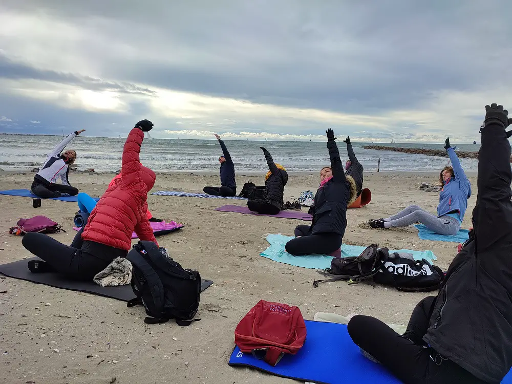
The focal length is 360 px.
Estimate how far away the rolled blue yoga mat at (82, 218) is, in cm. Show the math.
Opposite edges: (79, 210), (79, 227)
True size ≈ 30.1 cm
Size in pixels = 227 - 210 = 17 px
Distance = focal length · true size / size in pixels = 360 · 30.1 / 17 = 637.4 cm
